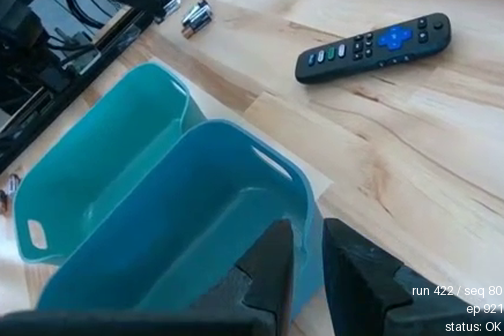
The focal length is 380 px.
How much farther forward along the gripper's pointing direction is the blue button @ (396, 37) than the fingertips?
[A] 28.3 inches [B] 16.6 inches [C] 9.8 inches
C
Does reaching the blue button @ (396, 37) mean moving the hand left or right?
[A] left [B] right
B
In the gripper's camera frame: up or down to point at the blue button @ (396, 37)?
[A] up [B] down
A
